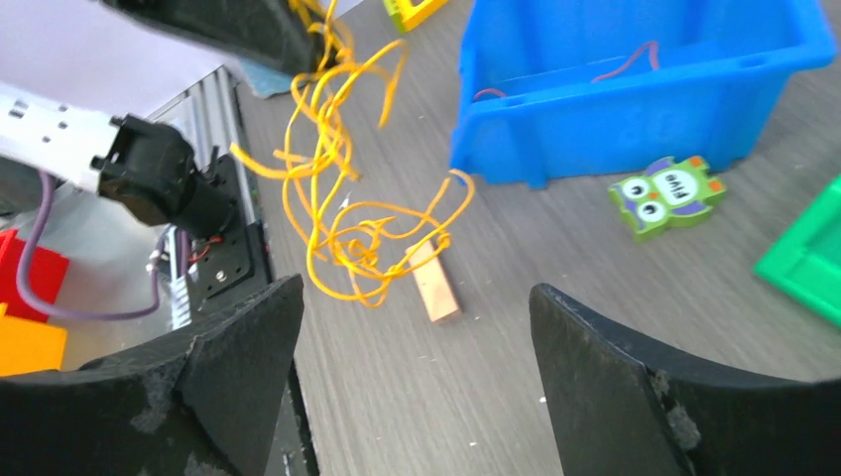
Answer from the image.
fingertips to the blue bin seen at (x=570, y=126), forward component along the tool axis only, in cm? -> roughly 17.9cm
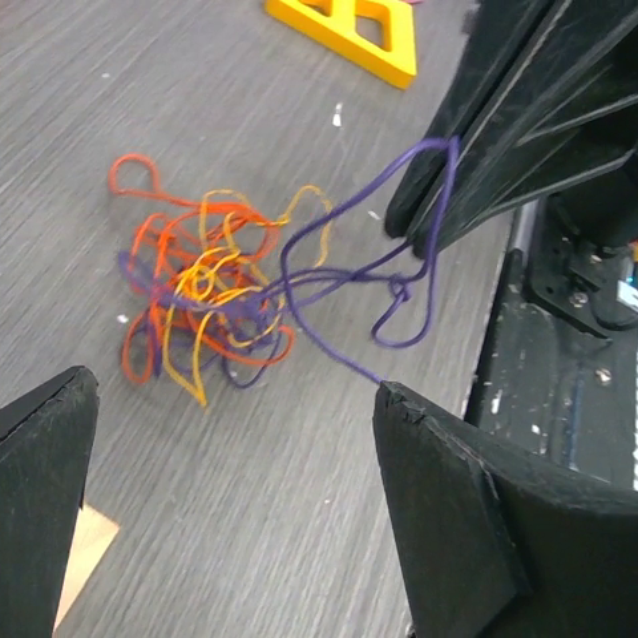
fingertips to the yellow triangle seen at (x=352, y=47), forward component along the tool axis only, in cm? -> roughly 36.6cm
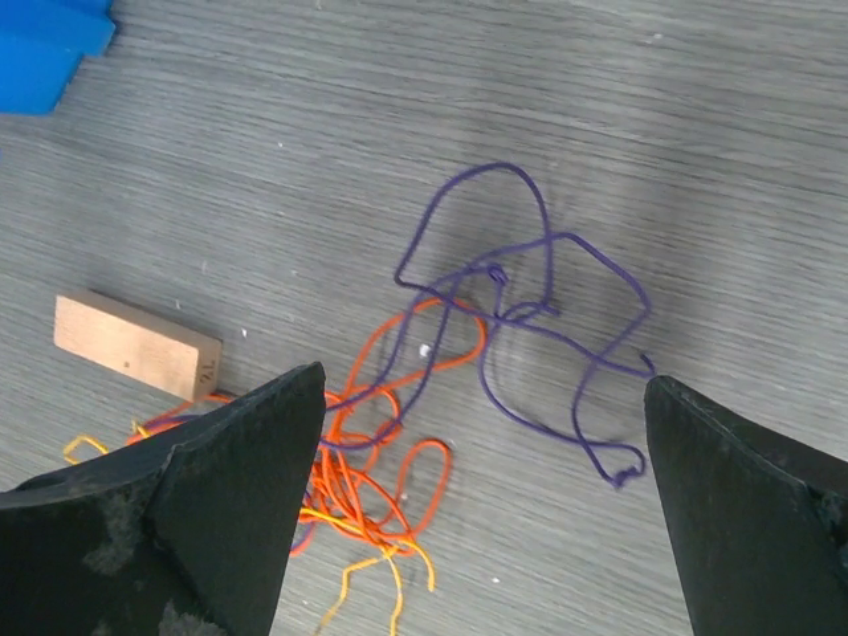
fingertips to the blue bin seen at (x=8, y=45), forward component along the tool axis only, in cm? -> roughly 12.6cm
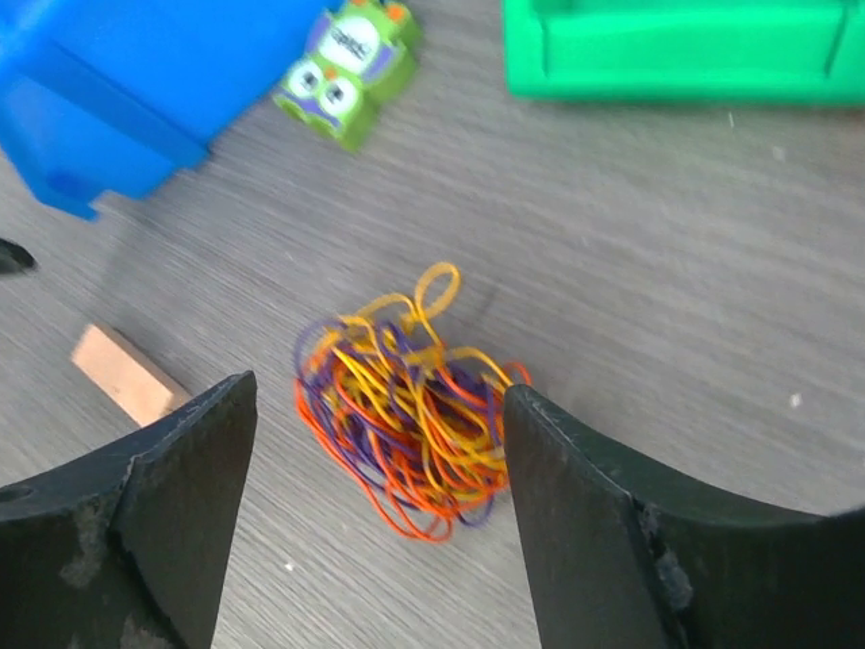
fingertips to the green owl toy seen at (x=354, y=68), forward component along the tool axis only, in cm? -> roughly 18.8cm
